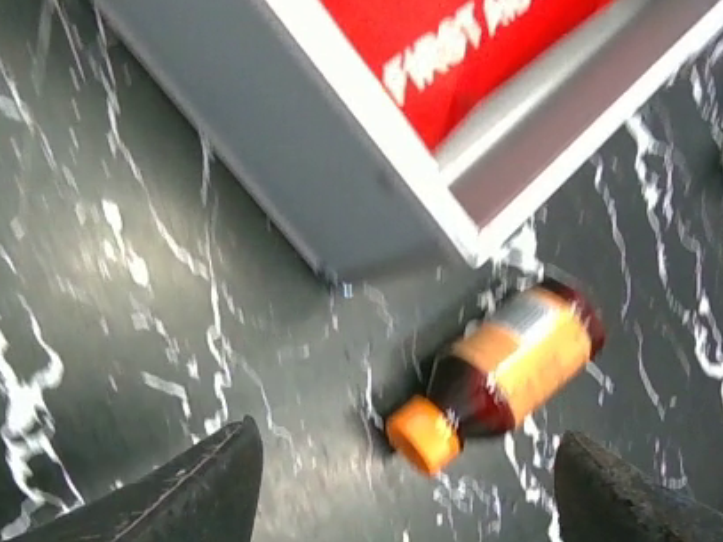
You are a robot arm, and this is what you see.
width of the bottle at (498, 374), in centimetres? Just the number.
4.1
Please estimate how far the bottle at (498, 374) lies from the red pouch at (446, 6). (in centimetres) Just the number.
14.7
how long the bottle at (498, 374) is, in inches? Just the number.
4.0
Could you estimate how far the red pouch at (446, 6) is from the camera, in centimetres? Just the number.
27.4
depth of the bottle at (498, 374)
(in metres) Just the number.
0.279
